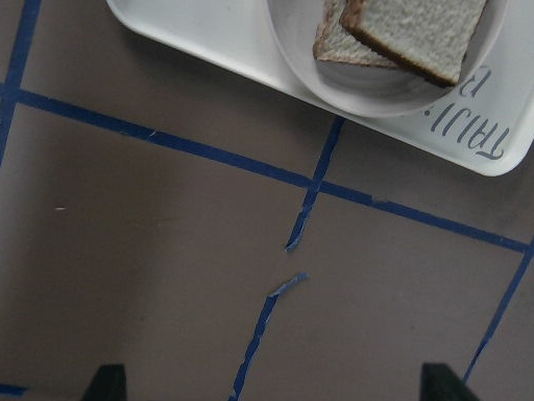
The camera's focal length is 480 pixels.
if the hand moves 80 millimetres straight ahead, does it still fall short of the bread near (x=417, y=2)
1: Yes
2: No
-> 1: Yes
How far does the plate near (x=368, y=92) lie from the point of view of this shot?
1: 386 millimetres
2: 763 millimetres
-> 1: 386 millimetres
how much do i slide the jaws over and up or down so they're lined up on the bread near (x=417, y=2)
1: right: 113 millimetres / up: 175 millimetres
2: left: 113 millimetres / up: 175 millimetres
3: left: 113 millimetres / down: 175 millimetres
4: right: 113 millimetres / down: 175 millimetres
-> 1: right: 113 millimetres / up: 175 millimetres
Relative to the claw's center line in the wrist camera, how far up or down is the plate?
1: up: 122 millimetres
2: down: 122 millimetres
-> 1: up: 122 millimetres
